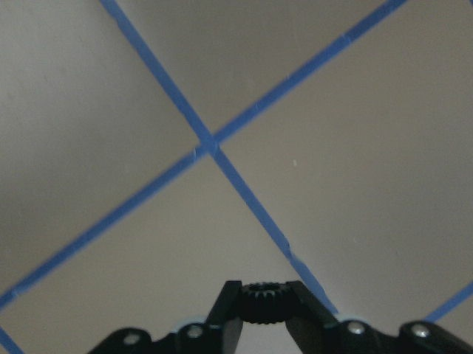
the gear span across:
0.021 meters
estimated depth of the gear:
0.134 meters
